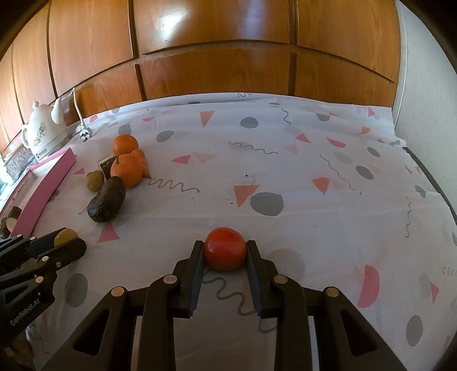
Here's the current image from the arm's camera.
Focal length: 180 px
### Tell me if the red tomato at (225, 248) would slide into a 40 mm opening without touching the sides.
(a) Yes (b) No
a

